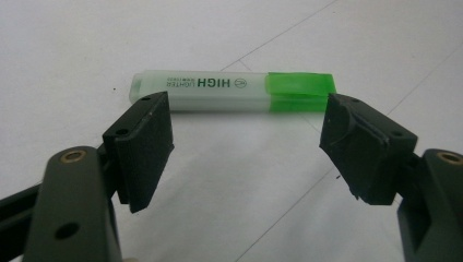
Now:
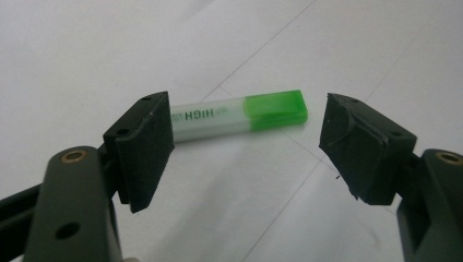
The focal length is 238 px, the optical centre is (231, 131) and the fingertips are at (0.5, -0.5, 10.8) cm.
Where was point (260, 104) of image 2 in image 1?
[284, 82]
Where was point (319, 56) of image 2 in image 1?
[355, 44]
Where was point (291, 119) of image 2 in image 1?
[317, 103]
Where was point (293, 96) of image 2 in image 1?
[322, 79]
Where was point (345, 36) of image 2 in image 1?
[386, 29]
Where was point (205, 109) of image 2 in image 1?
[222, 79]
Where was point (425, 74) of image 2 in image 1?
out of view
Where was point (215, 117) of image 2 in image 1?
[232, 88]
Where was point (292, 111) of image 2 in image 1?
[319, 95]
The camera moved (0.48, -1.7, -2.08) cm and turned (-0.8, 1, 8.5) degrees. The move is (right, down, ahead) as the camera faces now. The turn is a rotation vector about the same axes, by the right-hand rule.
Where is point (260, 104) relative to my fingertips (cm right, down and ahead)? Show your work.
In image 1: (284, 82)
Lens distortion: small
Corrected for the turn = (284, 82) rotated by (0.8, -1, -8.5) degrees = (272, 72)
Disparity in y = 72 - 104 = -32 px
Pixels from centre = 72 - 131 = -59 px
Depth = (focal length * move down - pixels from centre * move ahead) / disparity = (238 * (-1.7) - (-59) * (-2.08)) / (-32) = (-404.6 - 122.72) / (-32) = -527.32 / (-32) = 16.5 cm
Right of the camera = (x - centre x) * depth / focal length = (260 - 231) * 16.5 / 238 = 2.0 cm
Down from the camera = (y - centre y) * depth / focal length = (104 - 131) * 16.5 / 238 = -1.9 cm
From the fingertips = (right, down, depth) - fingertips = (2.0, -1.9, 16.5) - (0.5, -0.5, 10.8) = (1.5, -1.4, 5.7) cm
Between the fingers? no
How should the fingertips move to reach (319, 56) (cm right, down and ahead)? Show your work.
In image 1: (355, 44)
Lens distortion: small
Corrected for the turn = (355, 44) rotated by (0.8, -1, -8.5) degrees = (336, 24)
Disparity in y = 24 - 56 = -32 px
Pixels from centre = 24 - 131 = -107 px
Depth = (focal length * move down - pixels from centre * move ahead) / disparity = (238 * (-1.7) - (-107) * (-2.08)) / (-32) = (-404.6 - 222.56) / (-32) = -627.16 / (-32) = 19.6 cm
Right of the camera = (x - centre x) * depth / focal length = (319 - 231) * 19.6 / 238 = 7.2 cm
Down from the camera = (y - centre y) * depth / focal length = (56 - 131) * 19.6 / 238 = -6.2 cm
From the fingertips = (right, down, depth) - fingertips = (7.2, -6.2, 19.6) - (0.5, -0.5, 10.8) = (6.7, -5.7, 8.8) cm
Between the fingers? no
